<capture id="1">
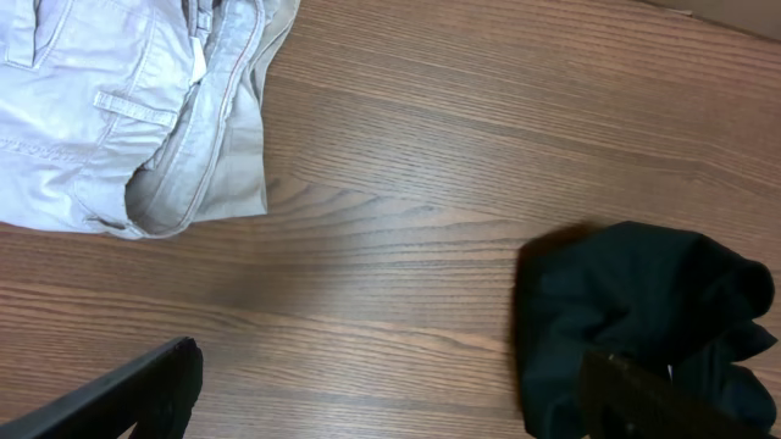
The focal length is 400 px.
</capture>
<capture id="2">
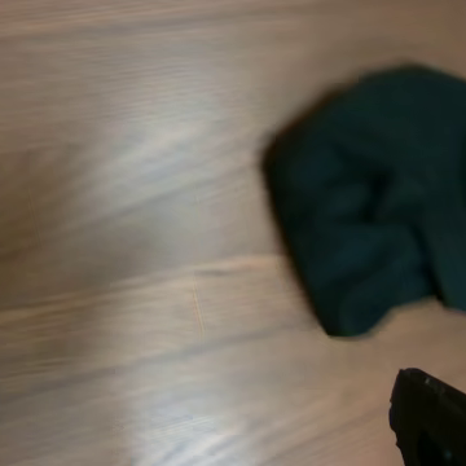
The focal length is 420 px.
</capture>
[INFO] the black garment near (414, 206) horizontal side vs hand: Right.
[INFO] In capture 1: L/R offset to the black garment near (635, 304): Right 22 cm.
